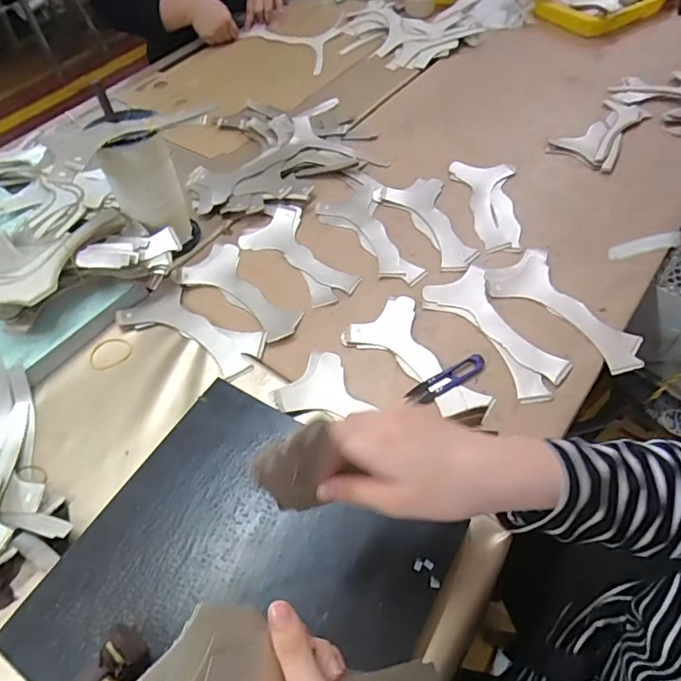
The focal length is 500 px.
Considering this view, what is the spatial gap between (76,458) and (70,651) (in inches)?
7.51

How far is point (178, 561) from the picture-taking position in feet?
1.447

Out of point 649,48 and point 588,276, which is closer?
point 588,276

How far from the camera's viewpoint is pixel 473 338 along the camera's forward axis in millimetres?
583

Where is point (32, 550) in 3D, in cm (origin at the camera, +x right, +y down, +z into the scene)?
(-28.8, 19.6, 47.0)

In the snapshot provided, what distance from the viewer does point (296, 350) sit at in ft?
1.963

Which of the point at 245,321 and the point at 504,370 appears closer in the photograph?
the point at 504,370

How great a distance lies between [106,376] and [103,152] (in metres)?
0.259

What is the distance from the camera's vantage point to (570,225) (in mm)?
671

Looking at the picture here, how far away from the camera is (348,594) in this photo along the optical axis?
1.372 feet

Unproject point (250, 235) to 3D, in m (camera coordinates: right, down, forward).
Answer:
(-0.127, -0.148, 0.713)

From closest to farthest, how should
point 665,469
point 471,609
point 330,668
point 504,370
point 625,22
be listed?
point 330,668 → point 665,469 → point 471,609 → point 504,370 → point 625,22

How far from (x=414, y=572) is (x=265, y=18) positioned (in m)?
1.200

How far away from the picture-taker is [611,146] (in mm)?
755

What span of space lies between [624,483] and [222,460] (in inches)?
13.66

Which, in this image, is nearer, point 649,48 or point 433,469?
point 433,469

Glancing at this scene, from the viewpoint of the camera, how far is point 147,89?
39.28 inches

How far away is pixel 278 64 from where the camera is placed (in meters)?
1.057

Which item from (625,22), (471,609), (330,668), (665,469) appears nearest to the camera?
(330,668)

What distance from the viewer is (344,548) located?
1.433ft

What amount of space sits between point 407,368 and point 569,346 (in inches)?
7.24

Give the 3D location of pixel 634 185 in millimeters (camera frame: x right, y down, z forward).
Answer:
(407, -215, 696)

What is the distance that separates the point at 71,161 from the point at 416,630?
0.577m
